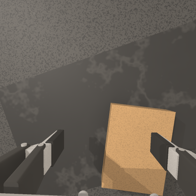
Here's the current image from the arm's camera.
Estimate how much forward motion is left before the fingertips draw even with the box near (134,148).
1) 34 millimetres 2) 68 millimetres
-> 1
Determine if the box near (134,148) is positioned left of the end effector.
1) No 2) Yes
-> 1
